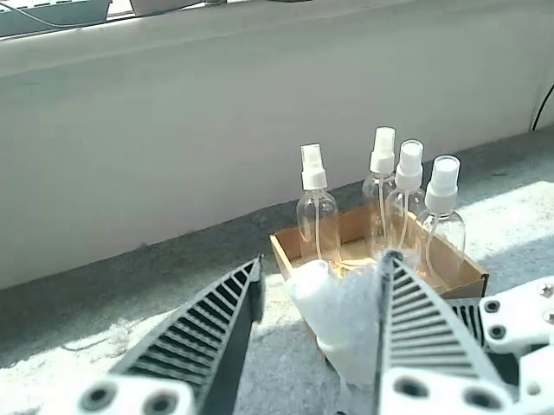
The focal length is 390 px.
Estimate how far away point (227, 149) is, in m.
0.510
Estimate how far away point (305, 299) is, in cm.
13.6
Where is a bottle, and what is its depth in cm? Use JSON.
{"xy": [377, 186], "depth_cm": 39.3}
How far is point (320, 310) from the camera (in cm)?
13.5
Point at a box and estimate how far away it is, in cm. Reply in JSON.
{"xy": [286, 241], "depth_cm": 44.4}
